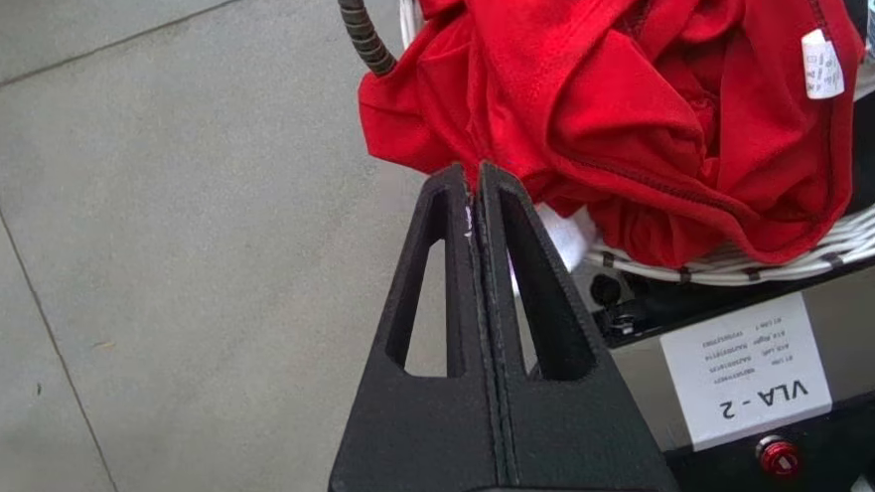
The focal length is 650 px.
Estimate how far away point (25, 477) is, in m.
0.77
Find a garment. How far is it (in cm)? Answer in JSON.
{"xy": [620, 45], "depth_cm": 25.9}
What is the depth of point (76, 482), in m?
0.77
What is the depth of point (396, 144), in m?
0.34
